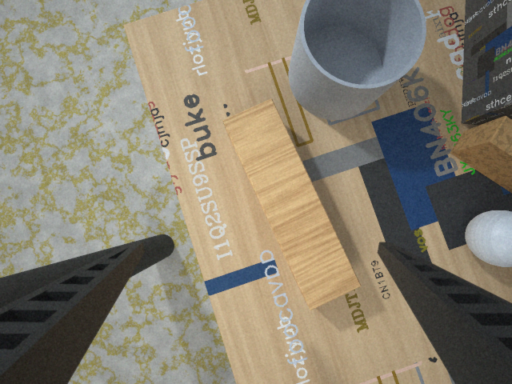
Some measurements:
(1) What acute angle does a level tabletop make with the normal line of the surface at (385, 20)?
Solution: roughly 1°
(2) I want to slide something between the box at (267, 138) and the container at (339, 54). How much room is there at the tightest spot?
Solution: roughly 0.026 m
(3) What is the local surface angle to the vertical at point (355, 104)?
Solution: roughly 1°
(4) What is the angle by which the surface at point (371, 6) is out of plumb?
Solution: roughly 0°
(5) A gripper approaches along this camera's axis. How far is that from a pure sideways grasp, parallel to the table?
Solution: roughly 86°
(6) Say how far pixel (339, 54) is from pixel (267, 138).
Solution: roughly 0.103 m
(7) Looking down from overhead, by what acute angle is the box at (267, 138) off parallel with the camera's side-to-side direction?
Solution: roughly 65°
